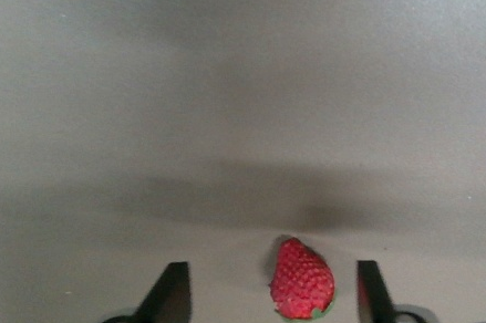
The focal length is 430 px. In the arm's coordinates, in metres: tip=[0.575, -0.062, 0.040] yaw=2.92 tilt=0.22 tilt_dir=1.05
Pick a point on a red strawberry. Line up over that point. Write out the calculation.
Red strawberry: pixel (302, 285)
Where the gripper would land: (284, 216)
Offset right in the picture ≈ 0.009 m
Offset up in the picture ≈ -0.024 m
Picture right, in the arm's axes = (cos(yaw), sin(yaw)) = (cos(2.92), sin(2.92)) = (-0.976, 0.220)
Picture up, in the arm's axes = (-sin(yaw), cos(yaw)) = (-0.220, -0.976)
Move = offset right × picture right + offset up × picture up = 0.009 × (-0.976, 0.220) + (-0.024) × (-0.220, -0.976) = (-0.004, 0.025) m
Goal = tip + move = (0.575, -0.062) + (-0.004, 0.025) = (0.571, -0.037) m
Distance to move = √((-0.004)² + 0.025²) = 0.025 m
Already lined up (within 0.02 m)? 0.025 ≥ 0.02, so no
